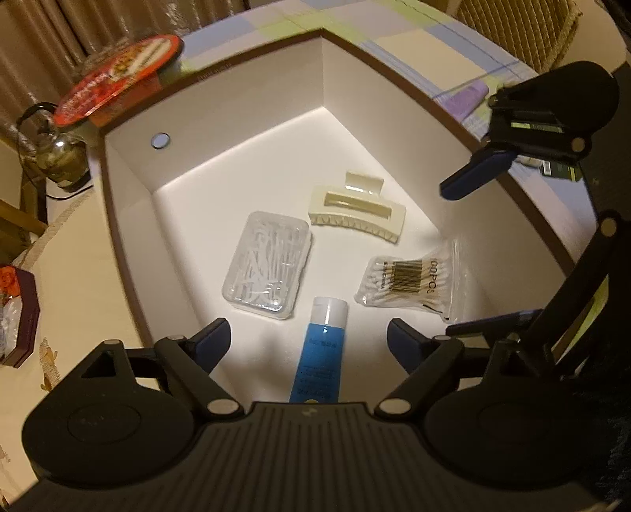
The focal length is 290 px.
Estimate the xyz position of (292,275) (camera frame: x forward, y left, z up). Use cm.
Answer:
(24.3, 1.5, -2.0)

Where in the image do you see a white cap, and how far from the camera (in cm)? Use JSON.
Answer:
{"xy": [330, 312], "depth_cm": 22.1}

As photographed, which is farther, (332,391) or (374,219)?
(374,219)

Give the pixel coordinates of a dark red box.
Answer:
(19, 315)

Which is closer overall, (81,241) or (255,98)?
(255,98)

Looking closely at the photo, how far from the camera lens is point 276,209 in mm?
286

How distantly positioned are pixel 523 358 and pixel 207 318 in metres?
0.237

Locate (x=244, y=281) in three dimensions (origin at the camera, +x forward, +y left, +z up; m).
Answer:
(0.234, 0.052, -0.025)

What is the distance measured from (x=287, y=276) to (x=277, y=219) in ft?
0.166

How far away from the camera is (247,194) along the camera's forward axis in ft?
0.965

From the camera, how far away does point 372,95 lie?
0.244 meters

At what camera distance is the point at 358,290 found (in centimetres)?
24.1

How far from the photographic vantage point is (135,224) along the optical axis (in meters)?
0.205

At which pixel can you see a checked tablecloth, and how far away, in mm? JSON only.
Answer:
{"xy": [434, 43], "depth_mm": 410}

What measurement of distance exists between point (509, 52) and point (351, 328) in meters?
0.663

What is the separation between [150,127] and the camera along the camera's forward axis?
0.233 m

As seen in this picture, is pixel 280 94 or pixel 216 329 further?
pixel 280 94

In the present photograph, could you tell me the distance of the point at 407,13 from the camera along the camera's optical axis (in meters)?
0.461

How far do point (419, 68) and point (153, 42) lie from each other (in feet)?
1.322

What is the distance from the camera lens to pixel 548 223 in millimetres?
144

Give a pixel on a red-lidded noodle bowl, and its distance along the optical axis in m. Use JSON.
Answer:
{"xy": [118, 79], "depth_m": 0.264}

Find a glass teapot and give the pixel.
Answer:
[59,157]
